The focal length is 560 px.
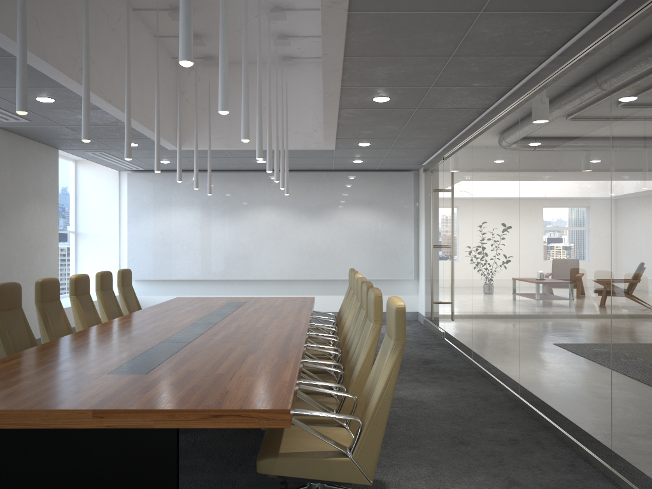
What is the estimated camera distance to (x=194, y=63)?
10025 mm

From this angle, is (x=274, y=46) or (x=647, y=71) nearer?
(x=647, y=71)

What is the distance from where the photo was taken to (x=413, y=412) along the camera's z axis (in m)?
5.92

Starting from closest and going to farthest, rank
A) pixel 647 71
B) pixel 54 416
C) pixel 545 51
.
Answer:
1. pixel 54 416
2. pixel 647 71
3. pixel 545 51

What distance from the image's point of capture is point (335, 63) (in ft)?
17.7

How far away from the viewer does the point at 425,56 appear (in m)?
5.22

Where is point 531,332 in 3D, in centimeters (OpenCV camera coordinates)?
(213, 91, 585)

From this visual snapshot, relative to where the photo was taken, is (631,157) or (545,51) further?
(545,51)

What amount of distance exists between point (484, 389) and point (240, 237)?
7517 millimetres

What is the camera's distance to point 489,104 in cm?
702

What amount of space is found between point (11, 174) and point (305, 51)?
5.03 meters

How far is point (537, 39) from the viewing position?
15.7ft

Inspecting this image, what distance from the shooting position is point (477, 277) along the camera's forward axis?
796cm

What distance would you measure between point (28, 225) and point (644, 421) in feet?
29.3

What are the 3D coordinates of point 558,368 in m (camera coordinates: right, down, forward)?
(2.13, 1.14, 5.19)

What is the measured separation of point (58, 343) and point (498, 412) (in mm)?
4372

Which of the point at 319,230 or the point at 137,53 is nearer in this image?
the point at 137,53

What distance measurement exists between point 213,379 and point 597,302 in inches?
118

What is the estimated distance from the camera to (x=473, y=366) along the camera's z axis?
320 inches

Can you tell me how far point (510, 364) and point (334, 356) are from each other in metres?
2.04

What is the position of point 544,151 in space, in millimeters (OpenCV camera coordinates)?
(2130, -902, 5498)

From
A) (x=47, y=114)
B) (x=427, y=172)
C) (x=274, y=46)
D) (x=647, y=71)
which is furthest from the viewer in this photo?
(x=427, y=172)

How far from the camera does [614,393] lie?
165 inches
